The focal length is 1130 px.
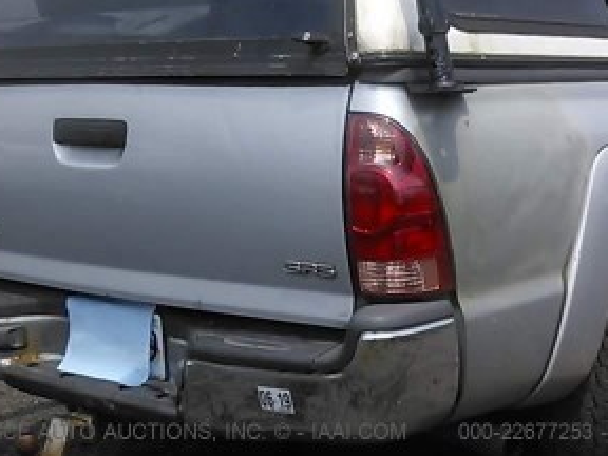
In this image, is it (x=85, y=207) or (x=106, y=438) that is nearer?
(x=85, y=207)

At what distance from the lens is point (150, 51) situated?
301cm

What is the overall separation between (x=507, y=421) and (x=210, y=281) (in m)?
0.94

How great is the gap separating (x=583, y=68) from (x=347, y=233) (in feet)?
3.36

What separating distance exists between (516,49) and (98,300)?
1.29 metres

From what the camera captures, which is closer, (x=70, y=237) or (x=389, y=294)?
(x=389, y=294)

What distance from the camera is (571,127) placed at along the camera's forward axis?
2.94 meters

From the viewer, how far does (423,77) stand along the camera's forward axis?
8.36ft

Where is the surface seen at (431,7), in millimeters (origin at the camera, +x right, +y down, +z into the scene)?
(289, -501, 2540)

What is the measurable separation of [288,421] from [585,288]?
2.88 feet

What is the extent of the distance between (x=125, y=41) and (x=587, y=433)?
166 centimetres

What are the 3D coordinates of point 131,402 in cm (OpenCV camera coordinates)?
(-42, 43, 291)

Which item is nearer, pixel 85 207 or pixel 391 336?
pixel 391 336

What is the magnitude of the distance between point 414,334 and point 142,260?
0.79 m

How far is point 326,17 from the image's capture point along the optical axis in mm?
2681

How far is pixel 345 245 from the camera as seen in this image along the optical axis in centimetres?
255

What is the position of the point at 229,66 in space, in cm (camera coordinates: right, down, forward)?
(-18, -39, 275)

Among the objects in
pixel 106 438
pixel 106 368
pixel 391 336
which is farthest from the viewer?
pixel 106 438

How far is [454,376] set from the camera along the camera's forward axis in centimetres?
264

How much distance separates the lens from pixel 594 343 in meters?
3.02

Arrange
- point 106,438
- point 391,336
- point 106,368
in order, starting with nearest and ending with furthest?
point 391,336 → point 106,368 → point 106,438

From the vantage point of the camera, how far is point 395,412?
2591mm

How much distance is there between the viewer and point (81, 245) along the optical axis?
10.2 ft
